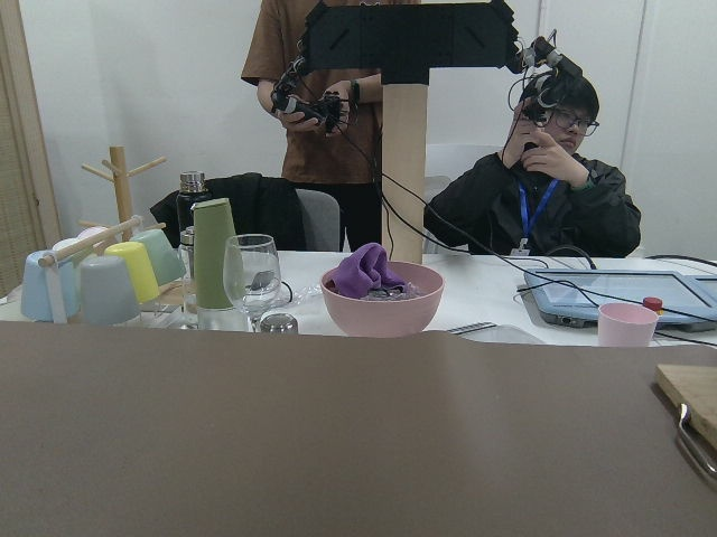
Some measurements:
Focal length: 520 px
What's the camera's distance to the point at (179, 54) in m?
2.36 meters.
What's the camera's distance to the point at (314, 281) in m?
1.10 meters.
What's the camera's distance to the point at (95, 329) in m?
0.64 meters.
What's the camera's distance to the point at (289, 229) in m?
1.38 meters.
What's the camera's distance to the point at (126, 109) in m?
2.45 meters.
